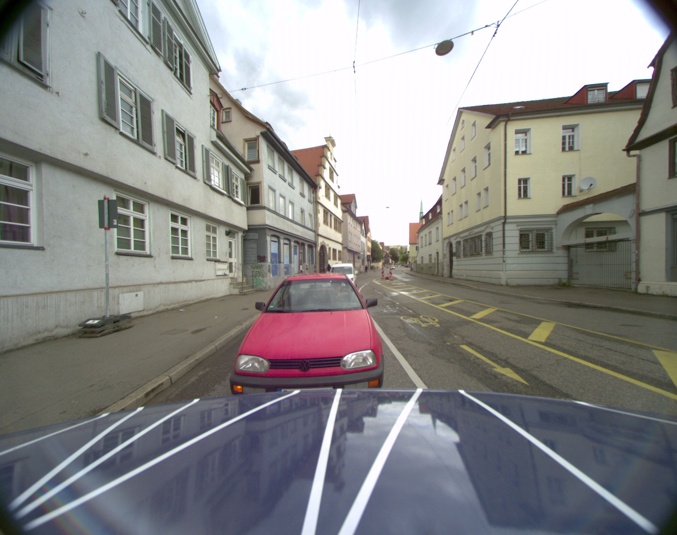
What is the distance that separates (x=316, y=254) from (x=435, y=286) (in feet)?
38.0

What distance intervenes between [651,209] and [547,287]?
601 centimetres

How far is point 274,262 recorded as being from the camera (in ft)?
50.8

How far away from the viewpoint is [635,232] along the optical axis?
35.2 feet

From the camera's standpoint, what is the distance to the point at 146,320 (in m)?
6.90

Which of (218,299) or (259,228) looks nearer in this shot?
(218,299)

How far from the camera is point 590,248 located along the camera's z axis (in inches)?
529

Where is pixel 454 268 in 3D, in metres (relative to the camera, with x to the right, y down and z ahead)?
(11.67, -0.13, 24.21)

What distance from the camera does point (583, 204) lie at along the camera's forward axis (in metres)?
13.4

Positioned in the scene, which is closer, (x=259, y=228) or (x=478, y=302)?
(x=478, y=302)

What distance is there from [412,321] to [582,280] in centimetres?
1535

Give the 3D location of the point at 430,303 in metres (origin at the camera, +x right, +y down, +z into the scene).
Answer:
(3.89, 1.42, 10.21)

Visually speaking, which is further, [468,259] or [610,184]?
[468,259]

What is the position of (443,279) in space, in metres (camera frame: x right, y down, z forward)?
(10.51, 0.95, 24.05)

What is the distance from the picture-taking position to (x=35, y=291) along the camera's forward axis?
4500mm

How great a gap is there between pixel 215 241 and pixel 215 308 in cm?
355

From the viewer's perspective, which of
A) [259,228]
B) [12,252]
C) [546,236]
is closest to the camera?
[12,252]

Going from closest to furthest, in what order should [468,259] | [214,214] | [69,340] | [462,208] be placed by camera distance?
[69,340], [214,214], [468,259], [462,208]

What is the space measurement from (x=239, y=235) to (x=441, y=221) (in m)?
23.3

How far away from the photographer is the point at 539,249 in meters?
16.7

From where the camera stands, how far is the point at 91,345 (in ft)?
15.7

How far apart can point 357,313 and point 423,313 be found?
541 centimetres

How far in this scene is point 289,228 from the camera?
1755 centimetres
